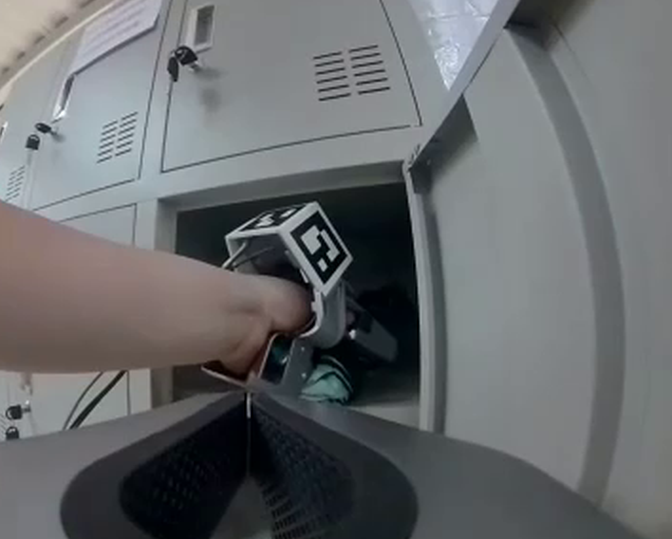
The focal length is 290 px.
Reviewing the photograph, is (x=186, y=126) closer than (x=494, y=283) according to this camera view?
No

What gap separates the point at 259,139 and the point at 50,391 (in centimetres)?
41.9

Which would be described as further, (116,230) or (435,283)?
(116,230)

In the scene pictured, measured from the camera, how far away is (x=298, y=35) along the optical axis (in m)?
0.26

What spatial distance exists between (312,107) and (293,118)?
0.069 feet

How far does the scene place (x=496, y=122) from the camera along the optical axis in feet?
0.39

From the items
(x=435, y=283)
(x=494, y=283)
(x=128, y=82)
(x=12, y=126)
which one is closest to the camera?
(x=494, y=283)

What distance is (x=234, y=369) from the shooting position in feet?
0.69

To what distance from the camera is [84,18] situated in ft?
2.58

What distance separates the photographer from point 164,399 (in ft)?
0.81

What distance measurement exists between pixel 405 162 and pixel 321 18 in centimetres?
20.4

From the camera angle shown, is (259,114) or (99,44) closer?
(259,114)

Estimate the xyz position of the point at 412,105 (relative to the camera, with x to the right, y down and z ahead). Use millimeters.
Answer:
(74, -144, 239)

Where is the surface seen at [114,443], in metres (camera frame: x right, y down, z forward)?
(-0.053, 0.046, 0.053)

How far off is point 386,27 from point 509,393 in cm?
33.1

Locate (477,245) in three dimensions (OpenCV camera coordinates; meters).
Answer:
(0.087, -0.013, 0.176)

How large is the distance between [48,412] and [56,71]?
645 millimetres

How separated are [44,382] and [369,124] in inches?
19.82

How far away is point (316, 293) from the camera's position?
0.747 feet

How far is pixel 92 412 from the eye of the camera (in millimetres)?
237

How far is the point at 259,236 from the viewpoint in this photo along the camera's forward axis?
222 millimetres

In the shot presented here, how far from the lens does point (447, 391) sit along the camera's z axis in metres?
0.21

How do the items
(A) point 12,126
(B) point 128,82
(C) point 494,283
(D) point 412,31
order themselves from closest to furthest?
(C) point 494,283
(D) point 412,31
(B) point 128,82
(A) point 12,126
